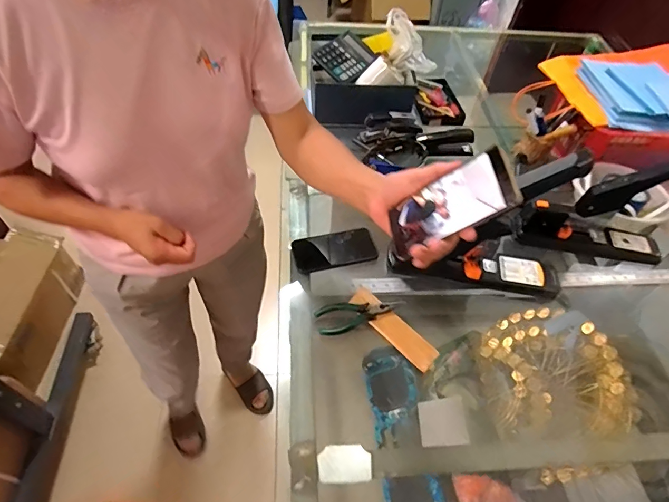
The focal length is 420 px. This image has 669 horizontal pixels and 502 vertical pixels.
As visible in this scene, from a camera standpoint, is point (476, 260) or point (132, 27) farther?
point (476, 260)

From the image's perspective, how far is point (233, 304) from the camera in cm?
114.8

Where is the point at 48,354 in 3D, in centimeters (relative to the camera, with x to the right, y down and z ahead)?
(-105.4, 38.2, 154.3)

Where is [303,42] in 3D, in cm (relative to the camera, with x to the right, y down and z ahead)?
(-12.1, -81.1, 162.7)

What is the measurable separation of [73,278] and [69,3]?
1.537 metres

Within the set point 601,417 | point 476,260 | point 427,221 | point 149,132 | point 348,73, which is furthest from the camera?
point 601,417

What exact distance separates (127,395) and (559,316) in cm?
187.9

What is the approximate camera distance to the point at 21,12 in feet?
1.713

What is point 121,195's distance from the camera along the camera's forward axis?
2.181ft

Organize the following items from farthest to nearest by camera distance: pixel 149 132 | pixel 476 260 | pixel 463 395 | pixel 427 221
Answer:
pixel 463 395 → pixel 476 260 → pixel 149 132 → pixel 427 221

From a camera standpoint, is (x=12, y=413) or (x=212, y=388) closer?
(x=12, y=413)

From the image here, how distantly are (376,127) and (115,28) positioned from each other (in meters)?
0.653

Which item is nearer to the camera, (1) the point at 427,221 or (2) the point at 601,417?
(1) the point at 427,221

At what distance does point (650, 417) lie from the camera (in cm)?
157.0

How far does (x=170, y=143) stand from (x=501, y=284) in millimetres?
638

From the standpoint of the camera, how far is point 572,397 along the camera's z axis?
1365mm

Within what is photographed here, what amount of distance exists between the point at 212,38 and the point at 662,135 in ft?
3.175

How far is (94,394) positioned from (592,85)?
2.192 metres

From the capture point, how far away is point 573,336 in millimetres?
1406

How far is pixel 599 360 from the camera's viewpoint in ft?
4.293

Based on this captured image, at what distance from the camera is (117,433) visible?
6.219 feet

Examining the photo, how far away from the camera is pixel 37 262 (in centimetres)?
160.5

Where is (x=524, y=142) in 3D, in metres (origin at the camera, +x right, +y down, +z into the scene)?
(0.474, -0.271, 1.042)
